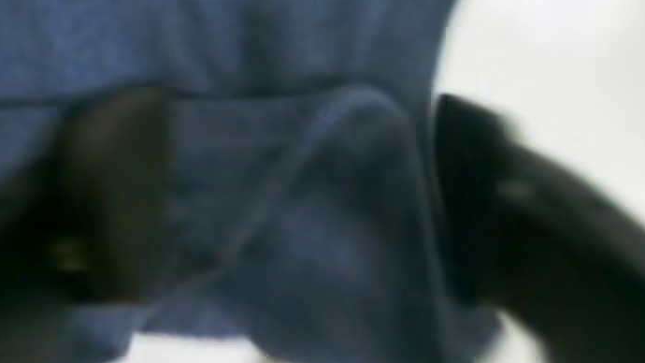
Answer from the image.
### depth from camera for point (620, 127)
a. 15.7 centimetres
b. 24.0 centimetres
a

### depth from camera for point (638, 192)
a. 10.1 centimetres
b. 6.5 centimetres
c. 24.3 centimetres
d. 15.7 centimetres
d

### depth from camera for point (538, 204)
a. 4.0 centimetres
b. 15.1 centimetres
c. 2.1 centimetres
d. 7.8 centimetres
d

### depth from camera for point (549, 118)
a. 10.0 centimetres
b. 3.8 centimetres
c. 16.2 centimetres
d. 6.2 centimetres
c

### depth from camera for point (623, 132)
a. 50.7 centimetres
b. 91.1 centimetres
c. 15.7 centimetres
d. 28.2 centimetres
c

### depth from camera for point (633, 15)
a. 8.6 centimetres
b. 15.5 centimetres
b

